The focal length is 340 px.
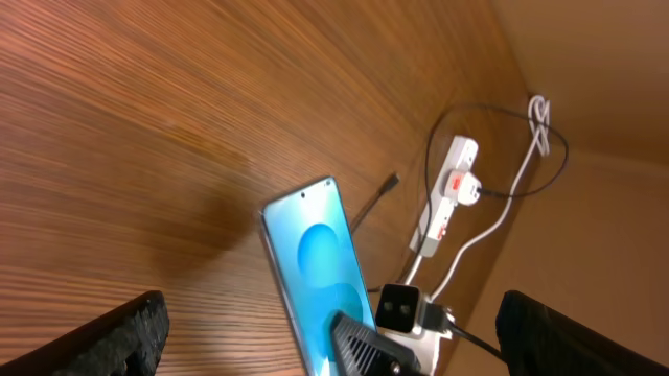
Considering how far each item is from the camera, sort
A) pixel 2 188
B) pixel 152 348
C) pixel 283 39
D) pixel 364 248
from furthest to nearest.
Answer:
pixel 364 248 → pixel 283 39 → pixel 2 188 → pixel 152 348

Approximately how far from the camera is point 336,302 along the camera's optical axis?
230mm

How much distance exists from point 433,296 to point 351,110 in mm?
449

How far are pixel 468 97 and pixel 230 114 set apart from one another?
410 millimetres

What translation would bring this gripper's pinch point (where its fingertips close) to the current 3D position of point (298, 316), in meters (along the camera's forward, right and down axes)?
(0.114, -0.022, 0.046)

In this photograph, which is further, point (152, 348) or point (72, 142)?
point (72, 142)

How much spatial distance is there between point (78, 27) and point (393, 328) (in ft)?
1.059

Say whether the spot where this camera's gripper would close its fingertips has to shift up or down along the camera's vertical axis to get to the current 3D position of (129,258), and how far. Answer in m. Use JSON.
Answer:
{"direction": "down", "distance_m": 0.023}

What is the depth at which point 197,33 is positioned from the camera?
26.2cm

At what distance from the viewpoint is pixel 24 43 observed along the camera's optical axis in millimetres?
202

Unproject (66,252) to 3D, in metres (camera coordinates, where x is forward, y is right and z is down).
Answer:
(0.245, -0.197, 0.046)

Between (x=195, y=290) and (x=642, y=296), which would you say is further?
(x=642, y=296)

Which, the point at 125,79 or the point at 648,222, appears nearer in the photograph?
the point at 125,79

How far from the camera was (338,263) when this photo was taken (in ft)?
0.768

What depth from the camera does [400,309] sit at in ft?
0.985

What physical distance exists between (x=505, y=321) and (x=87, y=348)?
0.323ft

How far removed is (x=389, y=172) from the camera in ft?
1.540

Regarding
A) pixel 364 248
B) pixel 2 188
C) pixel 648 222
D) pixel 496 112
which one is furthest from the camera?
pixel 648 222

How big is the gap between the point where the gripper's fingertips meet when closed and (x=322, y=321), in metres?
0.138

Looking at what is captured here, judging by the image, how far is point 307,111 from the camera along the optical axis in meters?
0.351

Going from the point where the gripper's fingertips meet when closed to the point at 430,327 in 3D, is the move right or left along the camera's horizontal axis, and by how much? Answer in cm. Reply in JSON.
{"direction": "right", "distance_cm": 8.2}

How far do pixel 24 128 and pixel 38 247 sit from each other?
3.23 inches

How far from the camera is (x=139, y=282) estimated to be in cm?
28.6

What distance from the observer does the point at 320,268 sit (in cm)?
22.4

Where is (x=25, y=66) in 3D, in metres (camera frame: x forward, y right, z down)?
(0.205, -0.189, -0.075)

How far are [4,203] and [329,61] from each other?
0.286 metres

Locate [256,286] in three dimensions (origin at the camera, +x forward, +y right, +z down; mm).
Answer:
(371, -86, 108)
